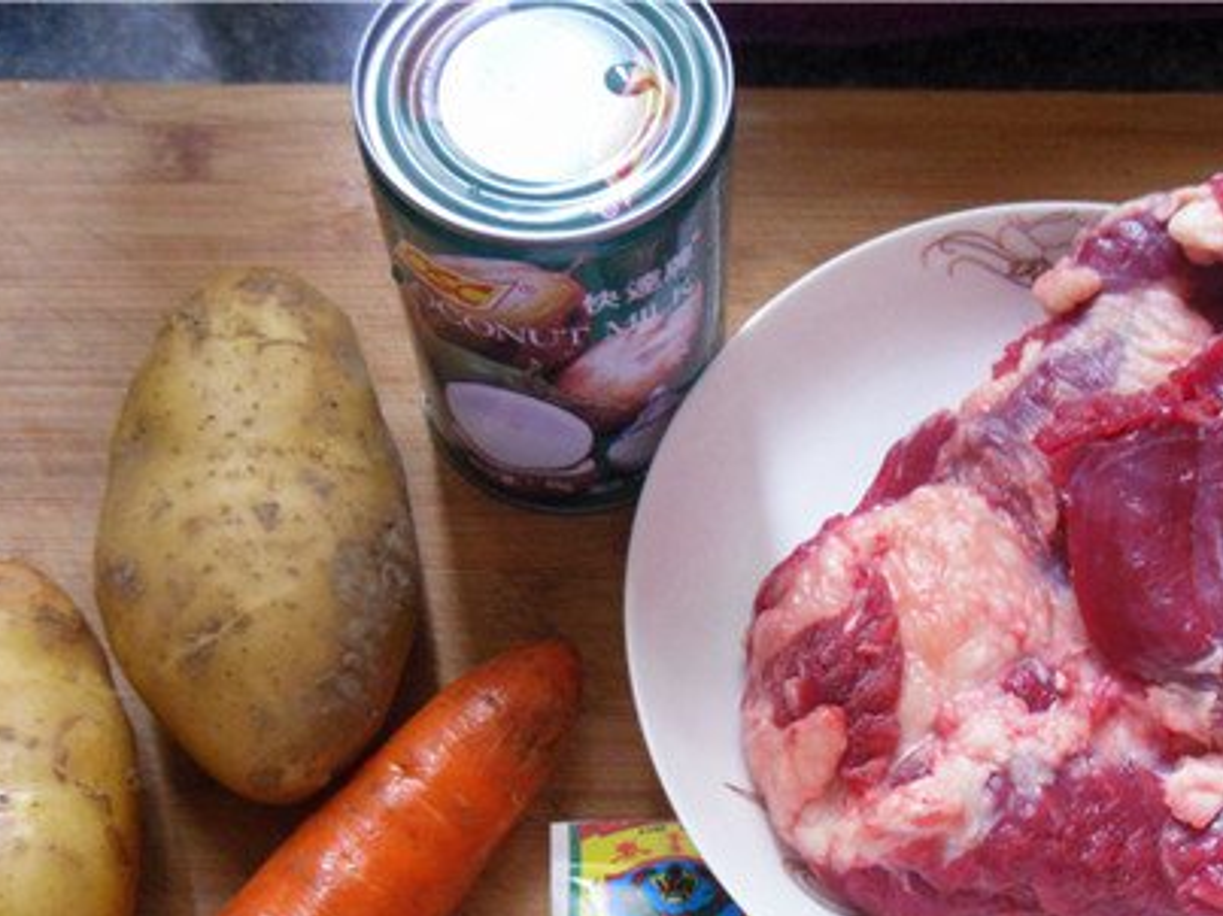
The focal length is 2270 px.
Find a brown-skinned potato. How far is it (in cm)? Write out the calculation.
Position in the image: (259, 541)
Edges: (241, 274), (277, 802)
Apparent size = sqrt((277 - 241)^2 + (802 - 274)^2) = 529 px
Real size ≈ 11.7 cm
Distance from the camera = focal length * real size / apparent size = 2270 * 11.7 / 529 = 50.2 cm
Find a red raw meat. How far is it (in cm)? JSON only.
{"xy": [1163, 620], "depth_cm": 48.8}
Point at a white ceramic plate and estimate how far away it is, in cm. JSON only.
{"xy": [817, 468], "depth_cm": 55.1}
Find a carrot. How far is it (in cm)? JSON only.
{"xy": [344, 914], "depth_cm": 50.6}
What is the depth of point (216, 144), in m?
0.591
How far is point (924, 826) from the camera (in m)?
0.477
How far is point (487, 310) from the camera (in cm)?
47.5
